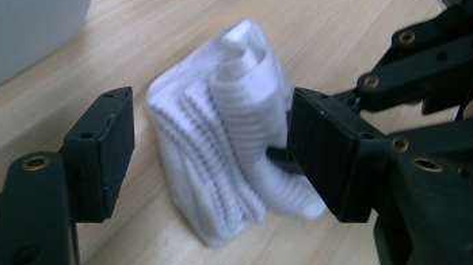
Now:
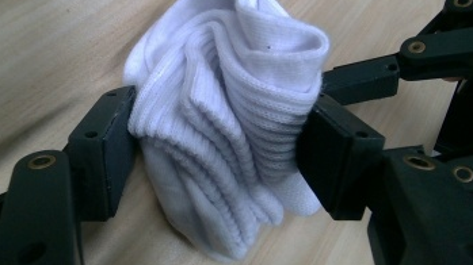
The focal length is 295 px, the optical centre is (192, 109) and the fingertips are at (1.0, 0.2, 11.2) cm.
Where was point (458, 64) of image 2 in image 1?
[414, 88]
